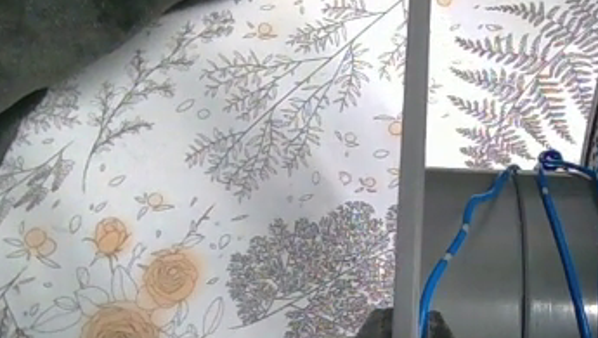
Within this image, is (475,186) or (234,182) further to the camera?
(234,182)

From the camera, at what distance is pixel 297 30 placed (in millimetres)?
446

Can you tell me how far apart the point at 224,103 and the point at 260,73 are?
2.7 cm

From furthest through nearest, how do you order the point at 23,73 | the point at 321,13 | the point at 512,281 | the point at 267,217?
the point at 321,13 > the point at 267,217 > the point at 23,73 > the point at 512,281

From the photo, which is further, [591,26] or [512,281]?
[591,26]

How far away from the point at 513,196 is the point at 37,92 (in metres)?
0.337

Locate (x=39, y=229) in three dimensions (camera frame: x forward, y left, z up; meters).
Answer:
(0.416, 0.134, -0.033)

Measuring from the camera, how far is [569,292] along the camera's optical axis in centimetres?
15.0

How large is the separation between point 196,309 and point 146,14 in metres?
0.150

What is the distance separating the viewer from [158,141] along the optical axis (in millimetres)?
429

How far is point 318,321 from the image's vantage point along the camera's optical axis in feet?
1.275

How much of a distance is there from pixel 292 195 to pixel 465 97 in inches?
4.49

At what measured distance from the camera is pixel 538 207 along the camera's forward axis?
162mm

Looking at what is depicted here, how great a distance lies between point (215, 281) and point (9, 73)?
0.458ft

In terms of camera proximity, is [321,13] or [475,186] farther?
[321,13]

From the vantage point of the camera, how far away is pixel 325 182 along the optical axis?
0.414 m

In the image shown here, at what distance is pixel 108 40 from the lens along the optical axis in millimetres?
389

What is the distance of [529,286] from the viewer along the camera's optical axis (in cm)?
15.2

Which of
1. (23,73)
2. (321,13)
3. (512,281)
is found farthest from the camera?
(321,13)

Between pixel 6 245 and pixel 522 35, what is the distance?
1.014ft

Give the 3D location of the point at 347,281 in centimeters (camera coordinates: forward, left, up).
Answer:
(39.5, -2.7, -6.0)

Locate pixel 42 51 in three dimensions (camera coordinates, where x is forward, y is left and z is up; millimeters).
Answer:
(379, 118, 54)

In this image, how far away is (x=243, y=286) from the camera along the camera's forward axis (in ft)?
1.305
